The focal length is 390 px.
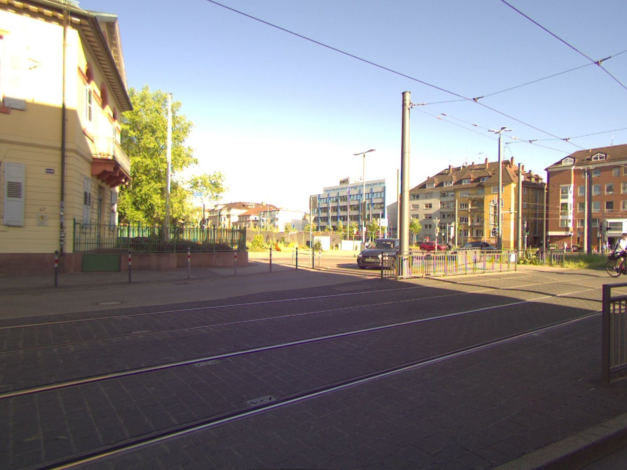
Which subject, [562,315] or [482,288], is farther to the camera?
[482,288]

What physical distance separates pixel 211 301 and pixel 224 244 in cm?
1111

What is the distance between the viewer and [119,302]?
7.94 metres

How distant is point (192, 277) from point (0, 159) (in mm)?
7391

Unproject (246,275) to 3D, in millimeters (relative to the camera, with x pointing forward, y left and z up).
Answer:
(13795, 2449, -1427)

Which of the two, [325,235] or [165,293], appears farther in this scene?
[325,235]

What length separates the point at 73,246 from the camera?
13.8m

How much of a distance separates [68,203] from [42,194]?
0.84 metres

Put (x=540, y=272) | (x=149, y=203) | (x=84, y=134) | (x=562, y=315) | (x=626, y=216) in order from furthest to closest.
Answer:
(x=626, y=216), (x=149, y=203), (x=540, y=272), (x=84, y=134), (x=562, y=315)

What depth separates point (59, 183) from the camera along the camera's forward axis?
13.1m

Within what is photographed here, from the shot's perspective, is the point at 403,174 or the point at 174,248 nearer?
the point at 403,174

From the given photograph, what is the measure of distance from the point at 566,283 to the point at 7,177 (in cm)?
1830

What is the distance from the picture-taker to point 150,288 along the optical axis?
32.7 feet

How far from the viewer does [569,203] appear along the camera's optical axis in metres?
82.6

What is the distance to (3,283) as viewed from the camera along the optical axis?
10255 millimetres

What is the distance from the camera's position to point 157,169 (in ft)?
178

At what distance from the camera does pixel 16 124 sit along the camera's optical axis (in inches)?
492

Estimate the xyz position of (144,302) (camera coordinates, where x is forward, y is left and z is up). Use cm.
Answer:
(755, 341, -131)

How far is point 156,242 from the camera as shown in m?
15.7

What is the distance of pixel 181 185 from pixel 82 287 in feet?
163

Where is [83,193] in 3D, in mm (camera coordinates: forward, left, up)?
(15558, 9589, 1657)

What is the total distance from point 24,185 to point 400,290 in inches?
502

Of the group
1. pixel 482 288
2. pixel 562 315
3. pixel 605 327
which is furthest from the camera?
pixel 482 288
